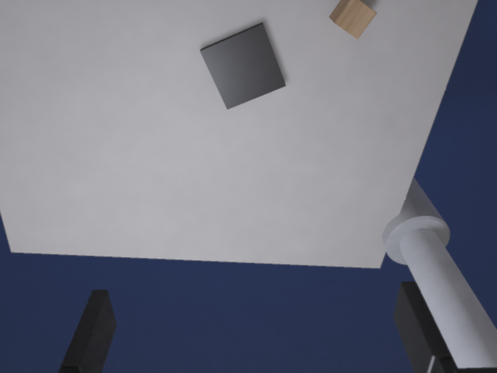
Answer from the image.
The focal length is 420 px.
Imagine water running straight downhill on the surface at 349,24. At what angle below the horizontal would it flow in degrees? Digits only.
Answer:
0
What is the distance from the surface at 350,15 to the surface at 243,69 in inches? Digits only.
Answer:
4.8
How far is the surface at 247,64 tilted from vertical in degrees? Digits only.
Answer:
90
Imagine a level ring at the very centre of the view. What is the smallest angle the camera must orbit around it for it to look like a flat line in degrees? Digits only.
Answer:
57
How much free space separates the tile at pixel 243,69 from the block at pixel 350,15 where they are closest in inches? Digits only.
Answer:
2.6
